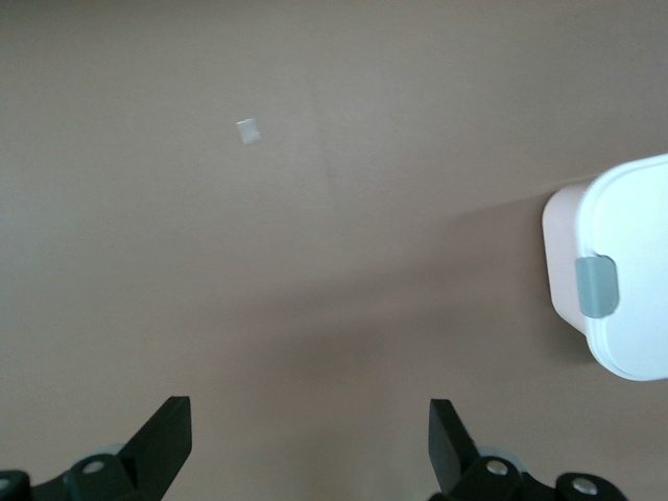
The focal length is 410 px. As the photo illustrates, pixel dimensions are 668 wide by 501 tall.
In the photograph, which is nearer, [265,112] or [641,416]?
[265,112]

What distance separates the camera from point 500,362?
0.581m

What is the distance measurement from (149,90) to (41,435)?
0.531 metres

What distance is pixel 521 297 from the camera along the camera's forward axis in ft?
1.856

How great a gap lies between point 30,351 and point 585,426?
82.1 centimetres

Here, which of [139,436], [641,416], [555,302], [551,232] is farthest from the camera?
[641,416]

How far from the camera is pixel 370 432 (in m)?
0.598

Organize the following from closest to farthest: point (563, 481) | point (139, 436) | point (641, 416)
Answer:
1. point (563, 481)
2. point (139, 436)
3. point (641, 416)

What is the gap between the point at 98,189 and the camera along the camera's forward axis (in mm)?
544

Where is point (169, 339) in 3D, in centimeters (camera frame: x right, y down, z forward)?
(-24.0, 12.1, 57.7)

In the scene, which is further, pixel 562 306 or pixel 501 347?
pixel 501 347

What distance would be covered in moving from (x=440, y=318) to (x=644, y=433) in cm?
35.7

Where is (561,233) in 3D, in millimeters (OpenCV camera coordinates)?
(265, -26, 477)

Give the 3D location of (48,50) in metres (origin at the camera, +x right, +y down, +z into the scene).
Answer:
(-0.371, -0.263, 0.516)

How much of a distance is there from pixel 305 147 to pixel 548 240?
1.122 feet

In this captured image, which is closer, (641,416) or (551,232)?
(551,232)

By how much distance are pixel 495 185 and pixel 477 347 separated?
0.228 metres

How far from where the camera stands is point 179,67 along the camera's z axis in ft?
1.701

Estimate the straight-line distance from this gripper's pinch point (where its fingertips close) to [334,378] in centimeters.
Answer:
43.7

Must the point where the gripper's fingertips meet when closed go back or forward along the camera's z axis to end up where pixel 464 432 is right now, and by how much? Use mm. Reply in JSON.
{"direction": "back", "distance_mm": 42}

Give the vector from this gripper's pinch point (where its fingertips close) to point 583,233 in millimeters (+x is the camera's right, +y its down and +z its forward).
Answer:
(267, -85, 253)

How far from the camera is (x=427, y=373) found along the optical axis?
58.3 centimetres

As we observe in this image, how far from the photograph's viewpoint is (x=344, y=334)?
575 millimetres

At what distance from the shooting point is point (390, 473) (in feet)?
1.997

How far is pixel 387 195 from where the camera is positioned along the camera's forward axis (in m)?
0.544

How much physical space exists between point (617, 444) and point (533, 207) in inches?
15.14

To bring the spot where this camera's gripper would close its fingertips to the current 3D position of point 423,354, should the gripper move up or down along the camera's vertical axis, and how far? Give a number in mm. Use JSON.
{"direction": "down", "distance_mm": 80}
